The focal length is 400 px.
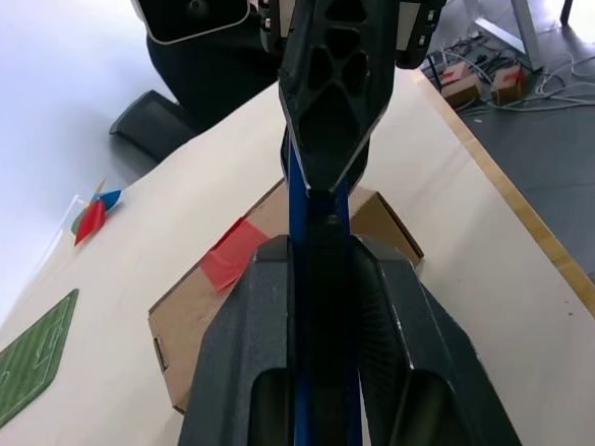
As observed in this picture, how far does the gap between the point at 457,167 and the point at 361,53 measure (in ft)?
0.80

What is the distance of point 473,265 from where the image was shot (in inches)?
9.02

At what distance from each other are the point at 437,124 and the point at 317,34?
31.3 cm

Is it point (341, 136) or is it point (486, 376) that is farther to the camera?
point (341, 136)

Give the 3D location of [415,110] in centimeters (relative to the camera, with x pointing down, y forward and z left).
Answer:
(-11.8, 41.4, -12.3)

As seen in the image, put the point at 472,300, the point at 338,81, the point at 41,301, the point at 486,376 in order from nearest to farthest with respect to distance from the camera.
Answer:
1. the point at 486,376
2. the point at 338,81
3. the point at 472,300
4. the point at 41,301

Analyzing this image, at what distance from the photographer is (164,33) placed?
0.499 feet

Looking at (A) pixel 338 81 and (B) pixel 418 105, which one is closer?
(A) pixel 338 81

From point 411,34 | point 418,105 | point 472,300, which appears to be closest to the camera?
point 411,34

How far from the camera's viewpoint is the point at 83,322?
21.00 inches

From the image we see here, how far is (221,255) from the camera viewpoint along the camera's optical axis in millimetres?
273

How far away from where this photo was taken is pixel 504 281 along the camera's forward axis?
20.9 centimetres

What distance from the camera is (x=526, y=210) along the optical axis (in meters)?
0.23

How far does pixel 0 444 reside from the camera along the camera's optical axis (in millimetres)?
423

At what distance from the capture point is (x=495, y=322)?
196mm

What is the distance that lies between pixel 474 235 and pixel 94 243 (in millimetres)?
819

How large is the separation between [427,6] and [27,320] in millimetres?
781

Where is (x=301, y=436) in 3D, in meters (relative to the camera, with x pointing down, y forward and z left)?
(0.042, 0.078, -0.001)

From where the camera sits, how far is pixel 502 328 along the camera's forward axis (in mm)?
192

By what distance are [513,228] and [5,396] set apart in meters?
0.61

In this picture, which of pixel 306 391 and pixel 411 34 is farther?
pixel 411 34

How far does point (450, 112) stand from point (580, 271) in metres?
0.22

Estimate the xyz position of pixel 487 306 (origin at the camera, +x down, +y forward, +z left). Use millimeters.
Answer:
(43, 205, -98)
